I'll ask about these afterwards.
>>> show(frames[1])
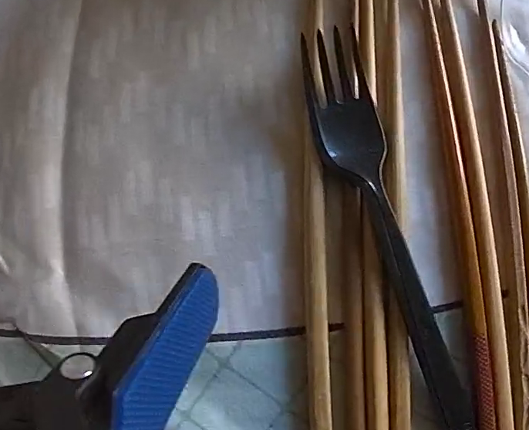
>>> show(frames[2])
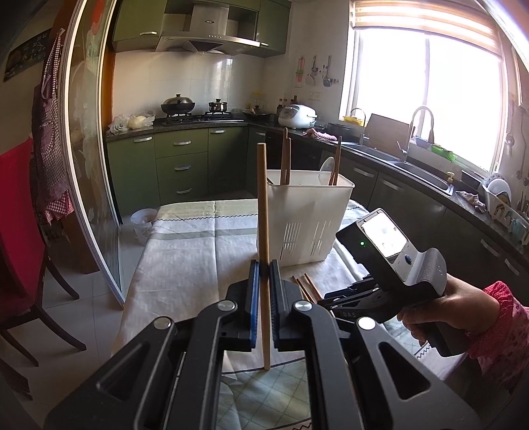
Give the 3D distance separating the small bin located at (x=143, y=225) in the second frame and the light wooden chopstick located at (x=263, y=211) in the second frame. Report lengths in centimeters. About 144.3 cm
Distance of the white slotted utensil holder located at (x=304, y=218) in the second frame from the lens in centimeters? About 30.0 cm
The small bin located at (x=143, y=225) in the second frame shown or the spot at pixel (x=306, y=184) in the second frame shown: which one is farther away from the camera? The small bin located at (x=143, y=225) in the second frame shown
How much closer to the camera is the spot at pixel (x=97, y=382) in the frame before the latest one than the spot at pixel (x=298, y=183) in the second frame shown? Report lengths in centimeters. 25.3 cm
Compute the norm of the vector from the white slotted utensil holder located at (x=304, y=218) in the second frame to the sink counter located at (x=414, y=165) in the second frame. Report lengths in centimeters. About 127.2 cm
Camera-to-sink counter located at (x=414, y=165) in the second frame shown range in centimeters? About 106.5 cm
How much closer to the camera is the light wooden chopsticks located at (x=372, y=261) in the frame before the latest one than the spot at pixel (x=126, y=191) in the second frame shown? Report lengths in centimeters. 125.4 cm
